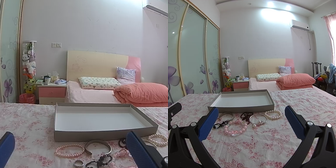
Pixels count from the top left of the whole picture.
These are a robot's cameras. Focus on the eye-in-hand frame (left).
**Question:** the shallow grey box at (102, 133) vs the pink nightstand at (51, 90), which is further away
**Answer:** pink nightstand

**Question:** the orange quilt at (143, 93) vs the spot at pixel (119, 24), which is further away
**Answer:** spot at pixel (119, 24)

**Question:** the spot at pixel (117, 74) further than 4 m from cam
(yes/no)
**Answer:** no

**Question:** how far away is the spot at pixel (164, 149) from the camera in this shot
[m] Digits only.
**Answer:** 0.30

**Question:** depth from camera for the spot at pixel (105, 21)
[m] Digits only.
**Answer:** 2.35

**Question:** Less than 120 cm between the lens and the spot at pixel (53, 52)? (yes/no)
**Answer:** no

